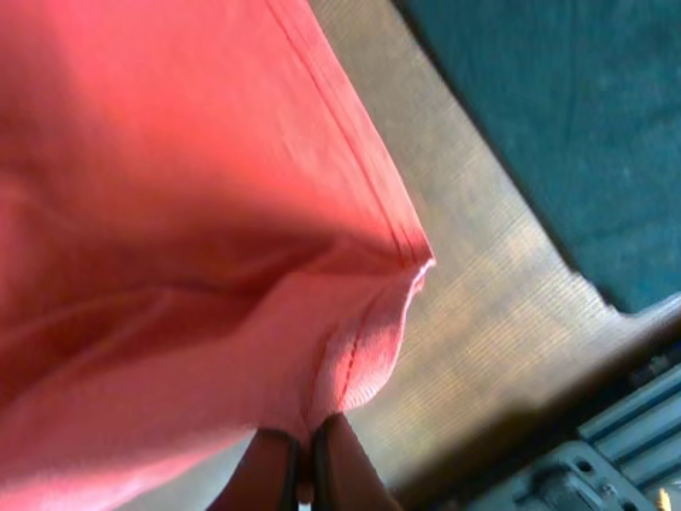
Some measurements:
Need depth of the point at [571, 281] from the camera.
Answer: 0.246 meters
If I'm looking through this camera, how far away is the point at [90, 115]?
Answer: 0.223 meters
How much distance separates the camera from the point at [85, 142]?
Answer: 0.227 meters
Measure the straight-line distance from the point at [40, 142] to the point at [680, 216].
Answer: 0.318 meters
what depth is the point at [115, 196] at
Answer: 0.233 meters
how far away is the point at [680, 216] from the camera in this shot
Answer: 0.227 meters
Can you measure the point at [90, 115] to the point at [571, 281]?
Answer: 0.260 meters
